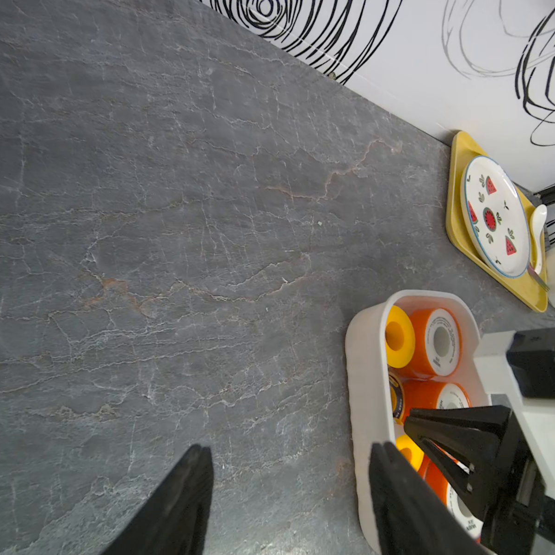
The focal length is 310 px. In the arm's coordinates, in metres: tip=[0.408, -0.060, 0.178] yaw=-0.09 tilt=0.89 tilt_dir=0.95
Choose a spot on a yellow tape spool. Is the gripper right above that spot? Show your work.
Yellow tape spool: at (399, 328)
Where the gripper would land: (171, 406)
Offset right in the picture ≈ 0.209 m
Offset up in the picture ≈ 0.064 m
Picture right, in the arm's axes = (cos(yaw), sin(yaw)) = (cos(-0.09), sin(-0.09)) = (0.996, -0.090)
Picture up, in the arm's axes = (-sin(yaw), cos(yaw)) = (0.090, 0.996)
Move = offset right × picture right + offset up × picture up = 0.209 × (0.996, -0.090) + 0.064 × (0.090, 0.996) = (0.214, 0.045) m
Goal = tip + move = (0.408, -0.060) + (0.214, 0.045) = (0.622, -0.015) m
Length of the move = √(0.214² + 0.045²) = 0.219 m
Lined up (within 0.02 m)? 0.219 ≥ 0.02, so no
